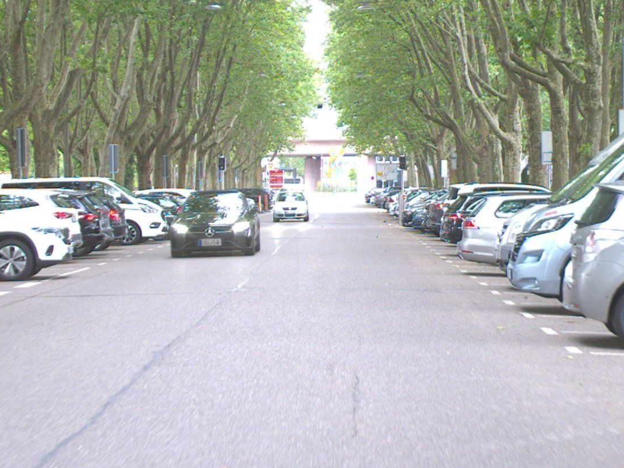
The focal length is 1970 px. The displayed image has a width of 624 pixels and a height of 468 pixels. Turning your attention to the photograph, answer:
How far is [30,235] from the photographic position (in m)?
33.0

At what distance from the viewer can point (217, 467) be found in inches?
423

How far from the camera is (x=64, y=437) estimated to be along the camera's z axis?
39.9ft

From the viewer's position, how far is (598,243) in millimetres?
18527

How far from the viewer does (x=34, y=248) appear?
108ft

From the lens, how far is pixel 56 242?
108 feet

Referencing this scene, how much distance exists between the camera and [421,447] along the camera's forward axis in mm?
11750

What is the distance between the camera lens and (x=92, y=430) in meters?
12.3
